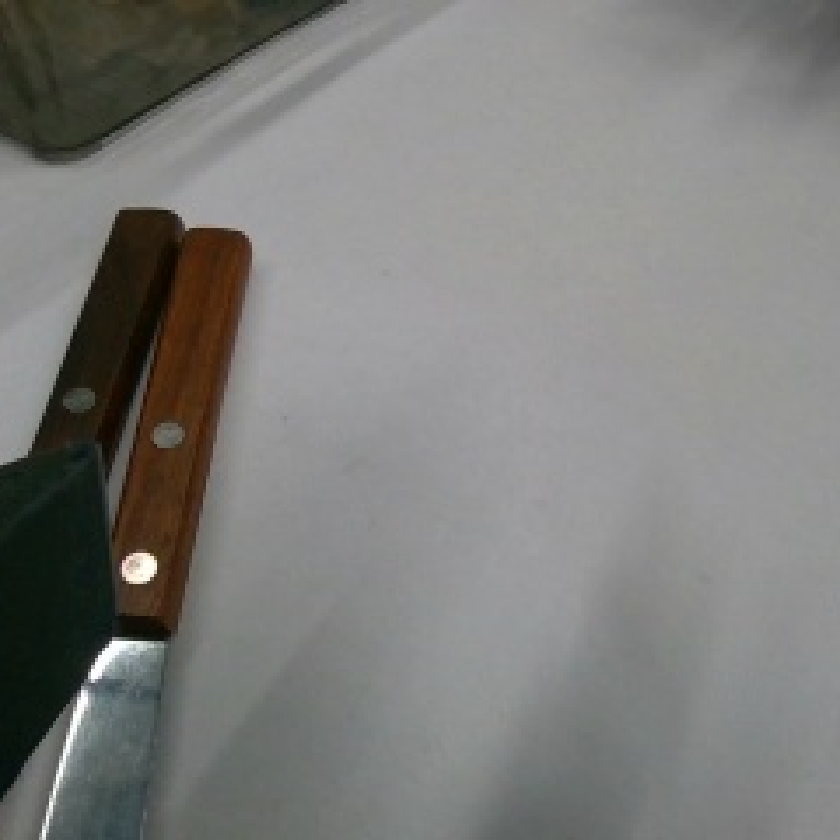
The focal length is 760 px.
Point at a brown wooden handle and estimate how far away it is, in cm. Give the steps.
Position in the image: (173, 439)
Opposite edges: (142, 425), (211, 439)
Size in pixels = √((211 − 142)² + (439 − 425)²) = 70 px
Real size ≈ 1.3 cm
Distance from the camera = focal length × real size ÷ size in pixels = 760 × 1.3 ÷ 70 = 14.1 cm
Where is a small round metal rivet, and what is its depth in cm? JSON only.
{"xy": [141, 568], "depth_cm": 12.8}
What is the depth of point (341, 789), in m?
0.12
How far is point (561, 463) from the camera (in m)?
0.16
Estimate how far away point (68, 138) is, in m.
0.20
